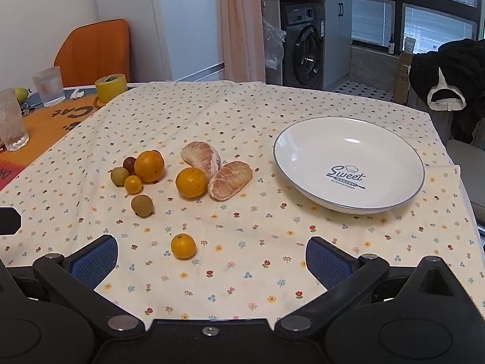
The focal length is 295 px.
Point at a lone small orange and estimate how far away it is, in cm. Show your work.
Location: (183, 246)
Edge pixels: (170, 246), (196, 246)
Size in the image = 196 - 170 = 26 px
Real size: about 2.6 cm
Distance = focal length * real size / size in the image = 295 * 2.6 / 26 = 29.5 cm
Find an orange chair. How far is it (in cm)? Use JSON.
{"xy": [94, 50], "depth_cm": 123.2}
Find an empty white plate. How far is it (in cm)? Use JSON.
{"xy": [398, 159], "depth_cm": 35.3}
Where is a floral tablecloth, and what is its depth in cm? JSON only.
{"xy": [241, 113], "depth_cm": 55.4}
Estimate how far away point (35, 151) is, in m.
0.525
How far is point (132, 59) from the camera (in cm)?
127.7
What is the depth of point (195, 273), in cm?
27.6
